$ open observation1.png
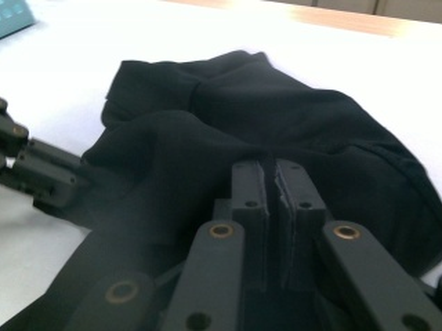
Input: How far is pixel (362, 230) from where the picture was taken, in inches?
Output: approx. 2.7 inches
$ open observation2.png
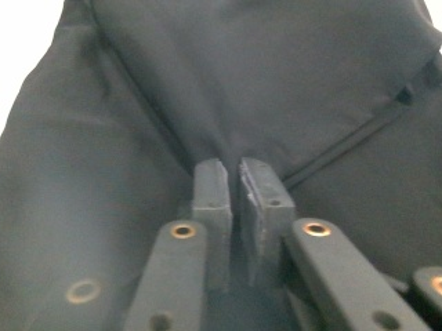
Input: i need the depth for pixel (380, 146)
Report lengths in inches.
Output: approx. 4.5 inches
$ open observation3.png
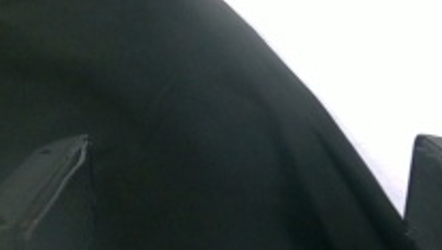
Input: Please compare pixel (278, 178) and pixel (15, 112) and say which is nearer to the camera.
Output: pixel (278, 178)
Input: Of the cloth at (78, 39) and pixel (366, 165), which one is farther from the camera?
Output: the cloth at (78, 39)
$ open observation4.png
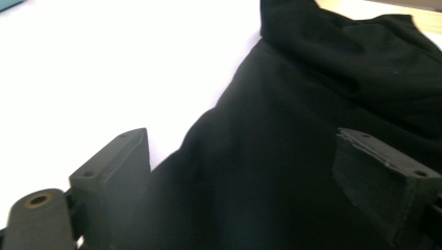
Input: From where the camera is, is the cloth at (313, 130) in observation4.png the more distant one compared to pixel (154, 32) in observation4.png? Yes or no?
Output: no
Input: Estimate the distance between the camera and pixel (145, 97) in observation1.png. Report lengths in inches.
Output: approx. 7.6 inches
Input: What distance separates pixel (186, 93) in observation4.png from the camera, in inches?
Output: approx. 7.2 inches
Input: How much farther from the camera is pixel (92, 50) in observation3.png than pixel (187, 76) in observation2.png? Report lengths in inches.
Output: 2.5 inches
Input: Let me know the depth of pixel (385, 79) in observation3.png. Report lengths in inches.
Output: approx. 6.6 inches
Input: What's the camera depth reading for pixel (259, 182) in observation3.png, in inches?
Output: approx. 6.1 inches
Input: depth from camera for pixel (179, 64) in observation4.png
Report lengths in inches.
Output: approx. 8.1 inches
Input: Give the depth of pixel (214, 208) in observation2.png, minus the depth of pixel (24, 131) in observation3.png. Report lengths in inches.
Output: -3.9 inches
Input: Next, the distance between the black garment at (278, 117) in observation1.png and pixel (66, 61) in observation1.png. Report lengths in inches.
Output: approx. 10.5 inches
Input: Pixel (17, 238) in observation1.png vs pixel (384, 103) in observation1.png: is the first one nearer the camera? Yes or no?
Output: yes
